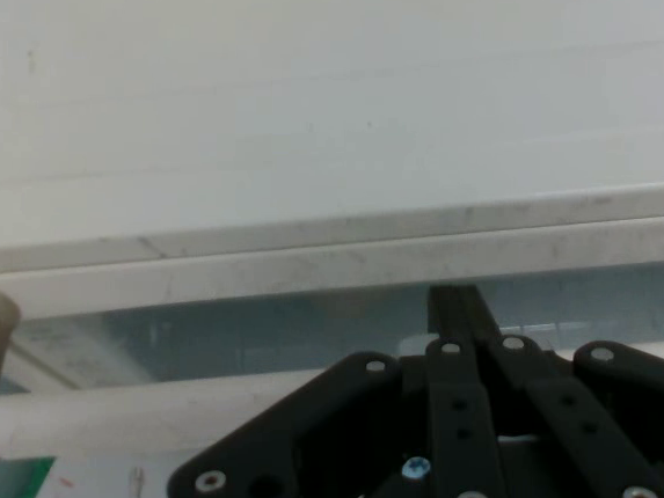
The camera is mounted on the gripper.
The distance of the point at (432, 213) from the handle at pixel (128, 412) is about 99 mm.
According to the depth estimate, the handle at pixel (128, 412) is 192 mm from the camera.
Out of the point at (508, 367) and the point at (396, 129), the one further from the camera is the point at (396, 129).
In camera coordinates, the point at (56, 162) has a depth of 209 mm.
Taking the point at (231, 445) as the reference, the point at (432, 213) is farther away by 72 mm.
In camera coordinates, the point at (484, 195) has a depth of 188 mm.
